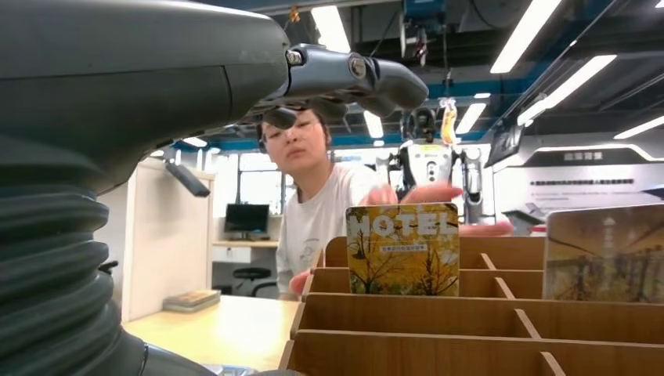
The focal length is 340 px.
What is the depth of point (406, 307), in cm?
14.8
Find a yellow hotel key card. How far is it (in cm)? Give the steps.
Position in the image: (402, 249)
Opposite edges: (347, 251), (459, 248)
Size in the image = √((459 - 347)² + (251 - 248)²) = 112 px
Physical size ≈ 5.2 cm
Distance from the camera = focal length · physical size / size in the image = 340 · 5.2 / 112 = 15.8 cm
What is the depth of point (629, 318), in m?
0.135
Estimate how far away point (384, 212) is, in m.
0.157
